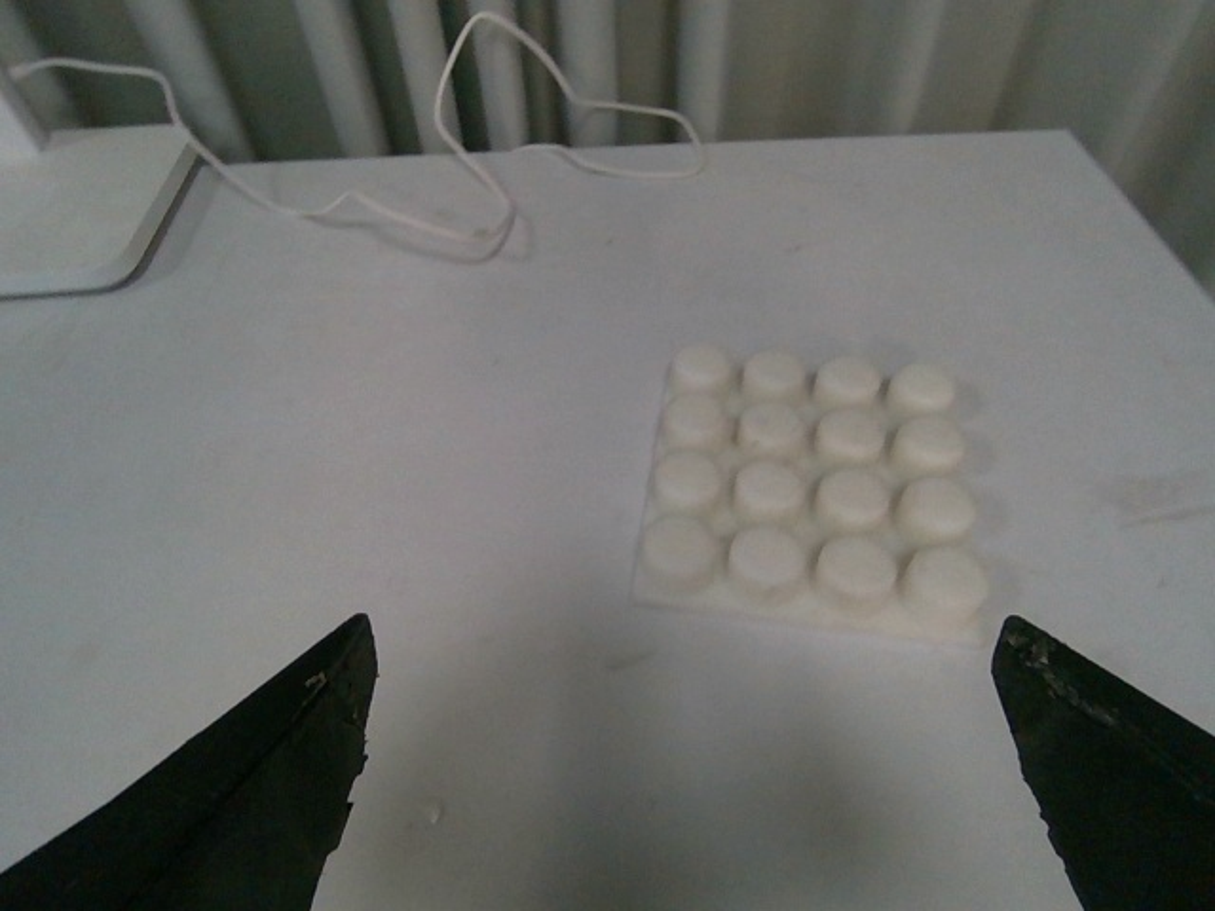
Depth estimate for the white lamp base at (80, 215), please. 431 millimeters
